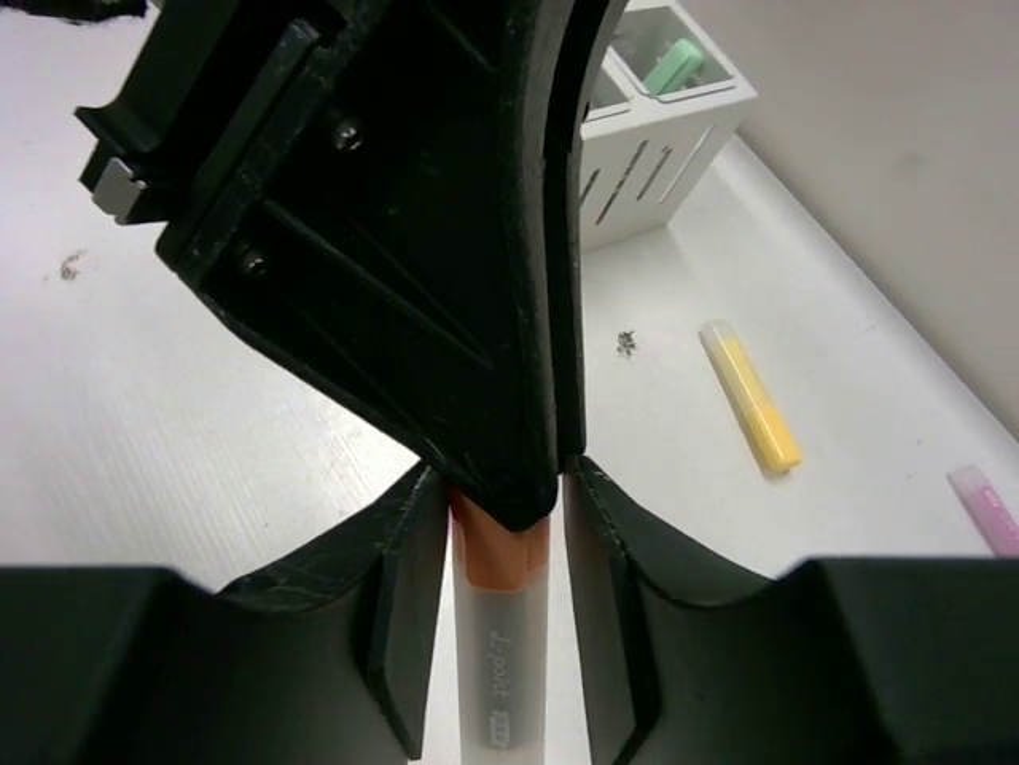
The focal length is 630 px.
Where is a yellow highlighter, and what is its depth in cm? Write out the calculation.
Position in the image: (752, 396)
Edges: (713, 322), (788, 469)
Apparent span = √((788 − 713)² + (469 − 322)²) = 165 px
Actual span ≈ 11.7 cm
Depth = focal length × actual span ÷ apparent span = 630 × 11.7 ÷ 165 = 44.7 cm
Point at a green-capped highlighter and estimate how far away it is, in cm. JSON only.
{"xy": [677, 67], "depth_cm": 41.1}
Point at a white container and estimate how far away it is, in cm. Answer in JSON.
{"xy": [653, 128], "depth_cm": 37.1}
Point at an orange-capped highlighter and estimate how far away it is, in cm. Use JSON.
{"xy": [502, 638], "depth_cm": 15.1}
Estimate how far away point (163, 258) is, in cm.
10.4
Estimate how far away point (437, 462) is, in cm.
12.4
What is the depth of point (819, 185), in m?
0.552
